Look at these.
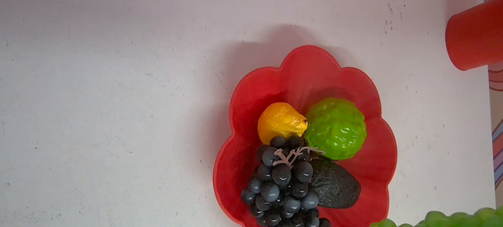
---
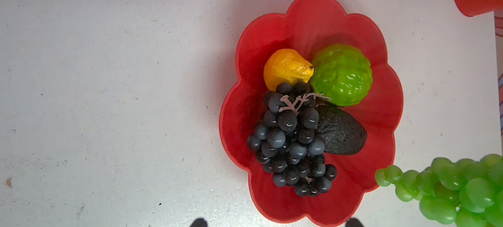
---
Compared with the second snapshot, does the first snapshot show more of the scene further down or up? up
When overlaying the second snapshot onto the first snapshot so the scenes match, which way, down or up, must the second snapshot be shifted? down
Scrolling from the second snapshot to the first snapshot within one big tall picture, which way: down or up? up
